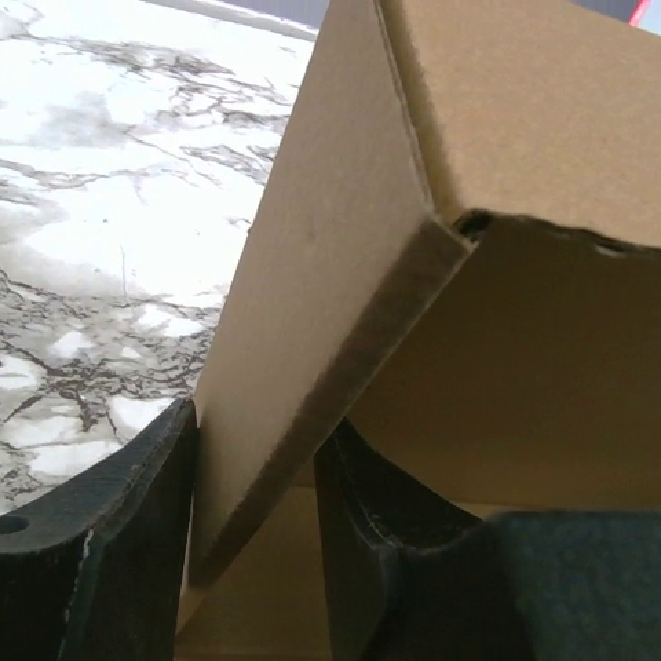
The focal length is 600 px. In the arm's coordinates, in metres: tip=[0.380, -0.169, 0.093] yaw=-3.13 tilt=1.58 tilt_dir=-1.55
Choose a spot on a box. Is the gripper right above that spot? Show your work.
Box: pixel (610, 329)
Going straight down, the gripper lands at: (190, 533)
Offset right in the image ≈ 0.094 m
Offset up in the image ≈ 0.027 m
Image right, in the arm's axes = (cos(yaw), sin(yaw)) = (cos(-3.13), sin(-3.13)) = (-1.000, -0.012)
Image up, in the arm's axes = (-sin(yaw), cos(yaw)) = (0.012, -1.000)
Move = offset right * image right + offset up * image up = 0.094 * (-1.000, -0.012) + 0.027 * (0.012, -1.000) = (-0.094, -0.028) m
New position = tip + move = (0.380, -0.169) + (-0.094, -0.028) = (0.286, -0.197) m
Distance to move = sqrt((-0.094)^2 + (-0.028)^2) = 0.098 m
Lined up (within 0.02 m)? 0.098 >= 0.02, so no
